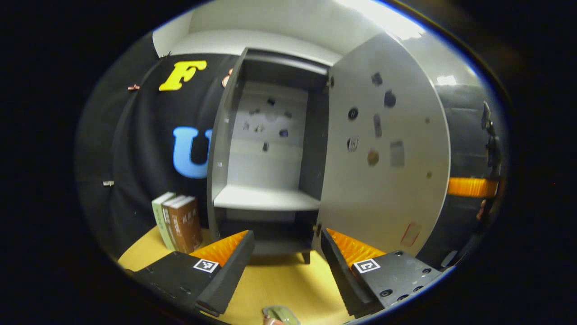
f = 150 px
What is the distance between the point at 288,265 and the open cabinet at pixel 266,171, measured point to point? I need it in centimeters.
approx. 49.4cm
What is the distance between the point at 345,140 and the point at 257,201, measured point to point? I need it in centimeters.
approx. 32.7cm
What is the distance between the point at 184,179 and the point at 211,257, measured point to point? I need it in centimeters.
approx. 78.9cm
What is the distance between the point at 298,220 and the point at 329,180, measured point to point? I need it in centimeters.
approx. 31.4cm
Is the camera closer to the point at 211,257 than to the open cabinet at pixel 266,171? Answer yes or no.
yes
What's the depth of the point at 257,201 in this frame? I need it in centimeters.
approx. 41.5cm
